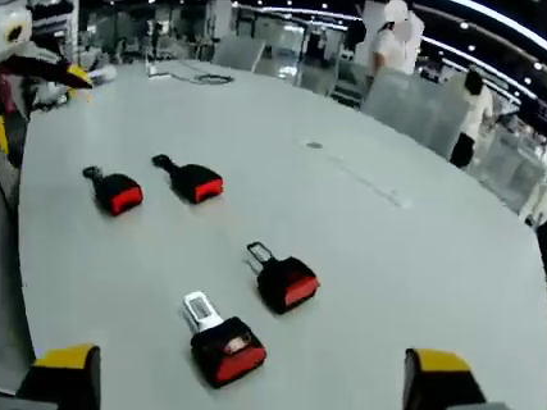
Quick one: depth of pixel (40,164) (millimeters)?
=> 374 mm
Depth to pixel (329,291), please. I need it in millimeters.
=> 257 mm
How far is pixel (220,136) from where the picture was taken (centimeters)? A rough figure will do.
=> 50 cm
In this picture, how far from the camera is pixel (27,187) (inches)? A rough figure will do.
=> 12 in
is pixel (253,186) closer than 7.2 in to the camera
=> no
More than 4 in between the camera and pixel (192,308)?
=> yes
